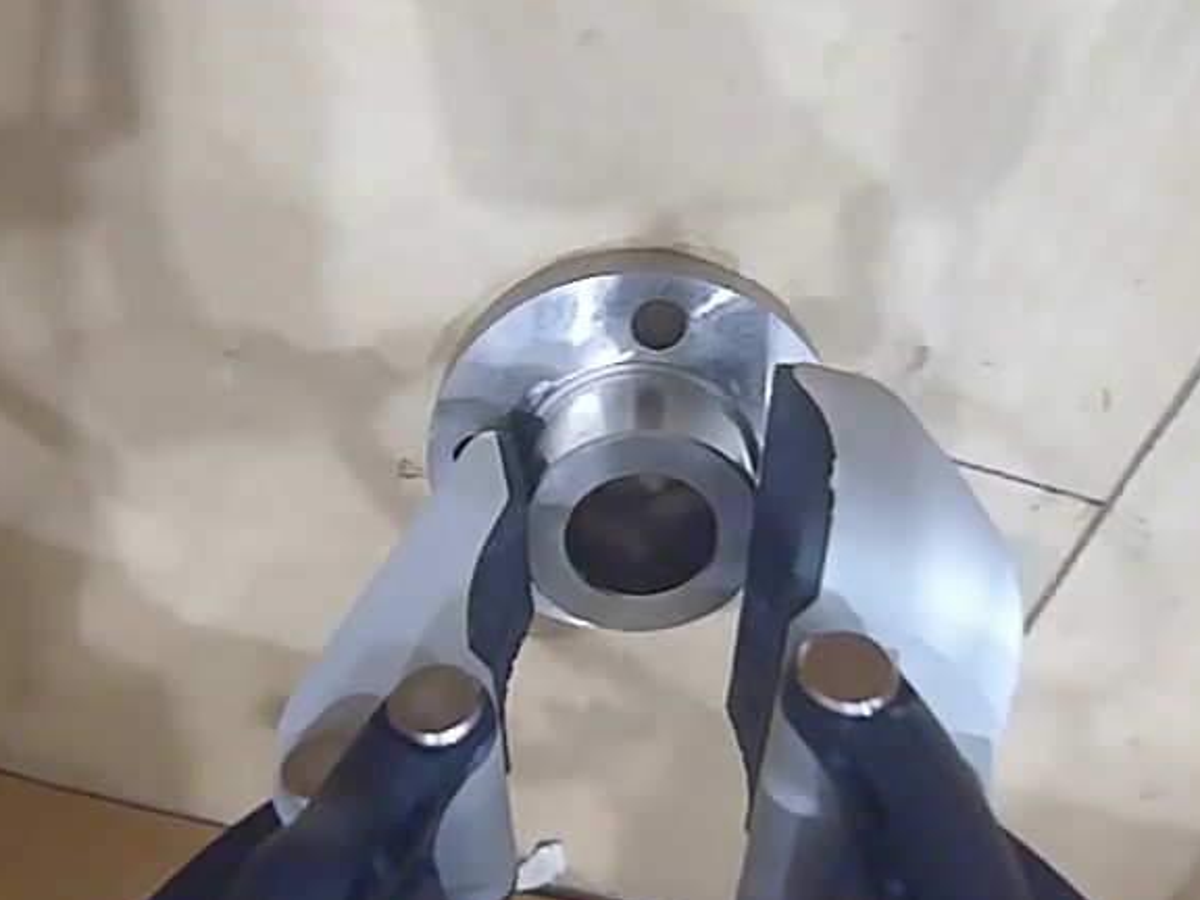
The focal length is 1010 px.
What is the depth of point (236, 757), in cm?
17.7
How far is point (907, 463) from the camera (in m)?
0.110
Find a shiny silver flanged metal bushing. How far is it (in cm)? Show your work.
Location: (630, 369)
Edges: (444, 382), (753, 476)
Apparent size = √((753 − 444)² + (476 − 382)²) = 323 px
True size ≈ 4.3 cm
Depth = focal length × true size / apparent size = 1010 × 4.3 / 323 = 13.4 cm
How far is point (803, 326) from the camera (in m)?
0.134
